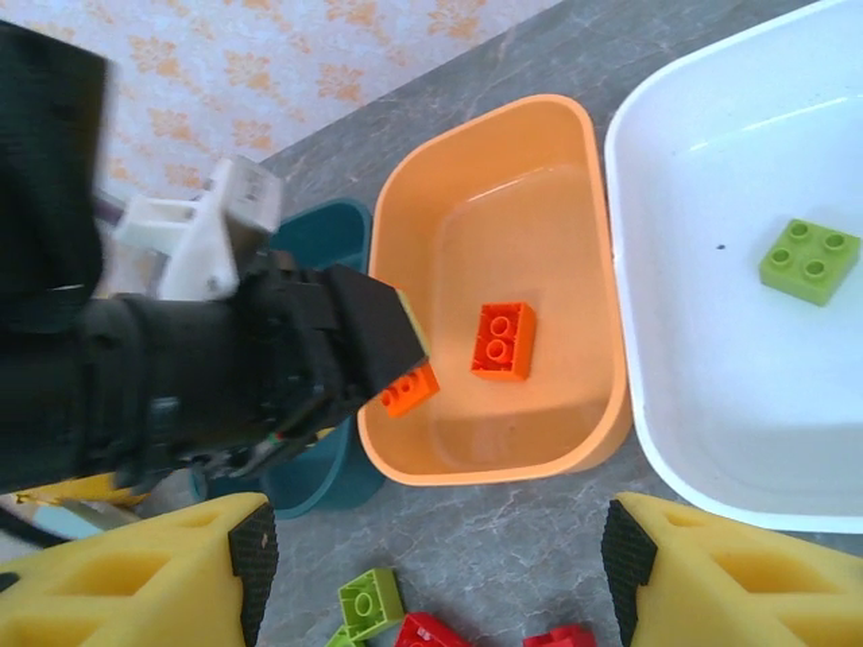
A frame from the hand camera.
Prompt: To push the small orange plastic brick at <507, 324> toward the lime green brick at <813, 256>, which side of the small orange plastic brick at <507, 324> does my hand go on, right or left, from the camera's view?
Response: left

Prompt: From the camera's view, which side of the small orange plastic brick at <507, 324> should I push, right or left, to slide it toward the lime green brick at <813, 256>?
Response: left

